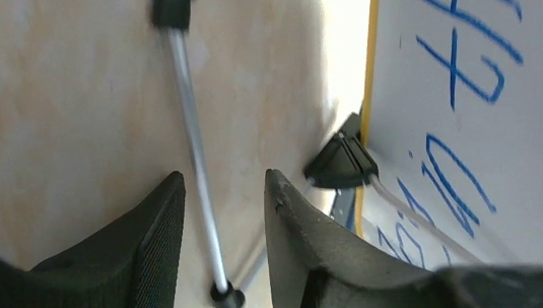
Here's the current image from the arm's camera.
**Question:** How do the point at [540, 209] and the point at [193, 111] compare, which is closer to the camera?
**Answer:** The point at [193, 111].

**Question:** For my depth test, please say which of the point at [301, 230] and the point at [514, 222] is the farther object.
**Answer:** The point at [514, 222].

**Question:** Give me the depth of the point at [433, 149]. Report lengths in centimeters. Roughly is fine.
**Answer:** 23 cm.

